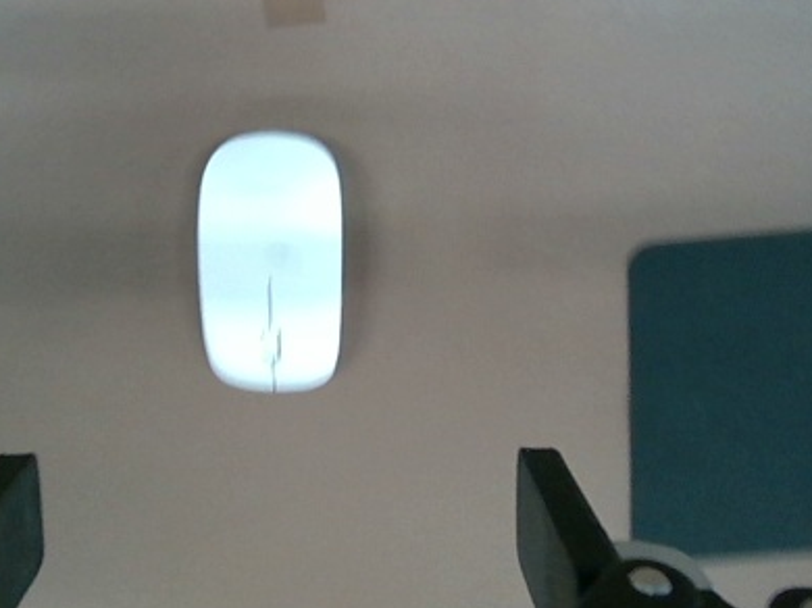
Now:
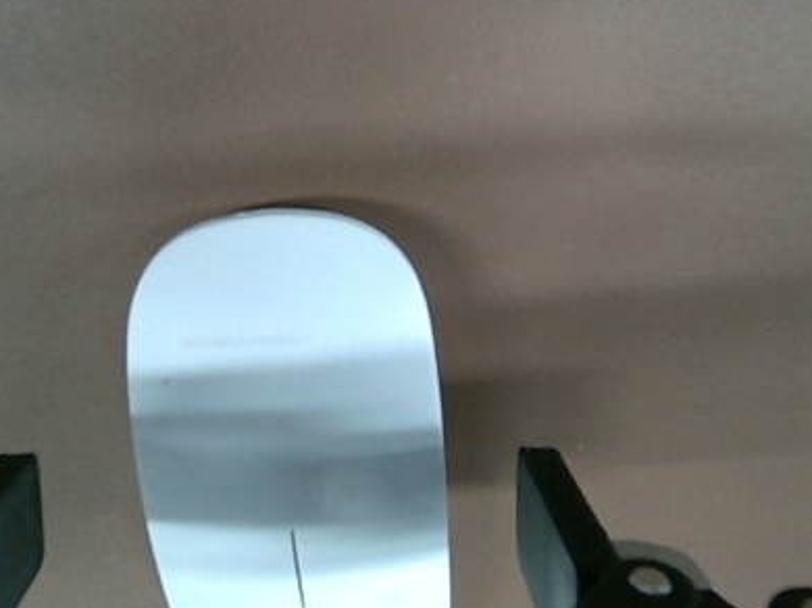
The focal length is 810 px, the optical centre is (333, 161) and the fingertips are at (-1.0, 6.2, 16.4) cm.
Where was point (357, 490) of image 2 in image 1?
[301, 263]
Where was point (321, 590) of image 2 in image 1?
[276, 323]
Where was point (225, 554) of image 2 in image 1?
[238, 288]
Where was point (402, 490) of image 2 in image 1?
[324, 270]
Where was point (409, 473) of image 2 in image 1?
[324, 263]
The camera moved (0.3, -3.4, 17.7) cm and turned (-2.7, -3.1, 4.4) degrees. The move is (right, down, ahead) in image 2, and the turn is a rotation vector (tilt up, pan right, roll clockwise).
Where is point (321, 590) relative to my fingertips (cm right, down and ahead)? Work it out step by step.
In image 1: (276, 323)
Lens distortion: small
With the camera's turn undone = (276, 323) rotated by (2.7, 3.1, -4.4) degrees = (331, 286)
Disparity in y = 286 - 590 = -304 px
Pixels from centre = 286 - 161 = 125 px
Depth = (focal length * move down - pixels from centre * move ahead) / disparity = (810 * (-3.4) - 125 * 17.7) / (-304) = (-2754 - 2212.5) / (-304) = -4966.5 / (-304) = 16.3 cm
Right of the camera = (x - centre x) * depth / focal length = (321 - 333) * 16.3 / 810 = -0.2 cm
Down from the camera = (y - centre y) * depth / focal length = (590 - 161) * 16.3 / 810 = 8.6 cm
Offset = (right, down, depth) - fingertips = (-0.2, 8.6, 16.3) - (-1.0, 6.2, 16.4) = (0.8, 2.4, -0.1) cm
Is that point where the fingertips would close? no
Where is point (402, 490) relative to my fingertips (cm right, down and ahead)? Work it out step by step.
In image 1: (324, 270)
Lens distortion: small
With the camera's turn undone = (324, 270) rotated by (2.7, 3.1, -4.4) degrees = (375, 230)
Disparity in y = 230 - 490 = -260 px
Pixels from centre = 230 - 161 = 69 px
Depth = (focal length * move down - pixels from centre * move ahead) / disparity = (810 * (-3.4) - 69 * 17.7) / (-260) = (-2754 - 1221.3) / (-260) = -3975.3 / (-260) = 15.3 cm
Right of the camera = (x - centre x) * depth / focal length = (402 - 333) * 15.3 / 810 = 1.3 cm
Down from the camera = (y - centre y) * depth / focal length = (490 - 161) * 15.3 / 810 = 6.2 cm
Offset = (right, down, depth) - fingertips = (1.3, 6.2, 15.3) - (-1.0, 6.2, 16.4) = (2.3, 0.0, -1.1) cm
Is that point where the fingertips would close? maybe
